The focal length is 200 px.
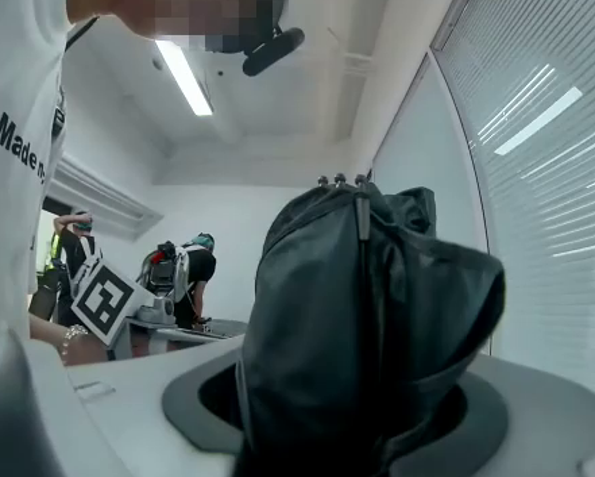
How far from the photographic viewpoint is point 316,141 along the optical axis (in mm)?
2914

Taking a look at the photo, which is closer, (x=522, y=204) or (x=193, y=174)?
(x=522, y=204)

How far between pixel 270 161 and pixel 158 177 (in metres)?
1.83

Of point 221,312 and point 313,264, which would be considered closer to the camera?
point 313,264

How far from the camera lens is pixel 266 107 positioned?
248.3 centimetres

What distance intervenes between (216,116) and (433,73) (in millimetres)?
2542

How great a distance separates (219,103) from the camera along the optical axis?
90.21 inches

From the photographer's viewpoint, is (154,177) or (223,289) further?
(154,177)

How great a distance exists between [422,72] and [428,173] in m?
0.61

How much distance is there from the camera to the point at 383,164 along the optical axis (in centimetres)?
143.6

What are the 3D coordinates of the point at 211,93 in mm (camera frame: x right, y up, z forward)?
(-1102, 1712, 2138)

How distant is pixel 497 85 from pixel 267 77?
94.00 inches

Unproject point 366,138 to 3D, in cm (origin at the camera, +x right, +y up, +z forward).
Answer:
(70.0, 107.1, 194.5)

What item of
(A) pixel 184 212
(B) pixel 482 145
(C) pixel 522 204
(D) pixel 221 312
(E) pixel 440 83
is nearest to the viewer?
(C) pixel 522 204

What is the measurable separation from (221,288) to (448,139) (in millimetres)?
2581

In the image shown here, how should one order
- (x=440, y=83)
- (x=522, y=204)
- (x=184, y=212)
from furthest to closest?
(x=184, y=212), (x=440, y=83), (x=522, y=204)

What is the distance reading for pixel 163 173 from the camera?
2987 millimetres

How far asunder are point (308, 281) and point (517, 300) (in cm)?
61.3

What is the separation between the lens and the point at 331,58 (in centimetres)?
154.1

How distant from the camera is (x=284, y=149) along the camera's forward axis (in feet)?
9.56

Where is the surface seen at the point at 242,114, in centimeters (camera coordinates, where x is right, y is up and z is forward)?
(-81.8, 170.7, 260.5)

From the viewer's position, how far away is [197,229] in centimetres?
268.5

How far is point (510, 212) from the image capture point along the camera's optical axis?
36.3 centimetres
